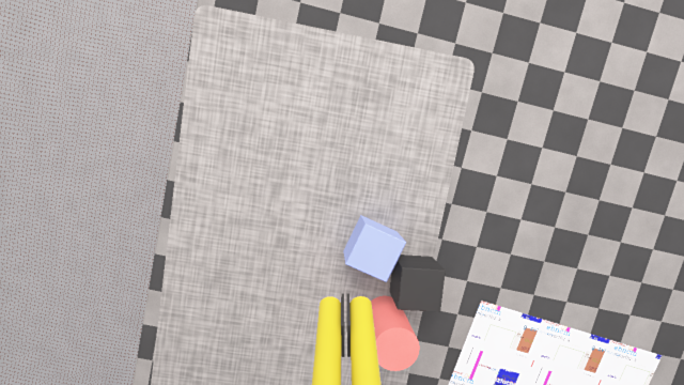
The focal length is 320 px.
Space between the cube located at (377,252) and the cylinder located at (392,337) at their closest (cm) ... 3.0
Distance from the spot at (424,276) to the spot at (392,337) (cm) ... 5.7
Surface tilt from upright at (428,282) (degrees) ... 90
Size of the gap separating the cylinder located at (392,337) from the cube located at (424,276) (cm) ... 0.5
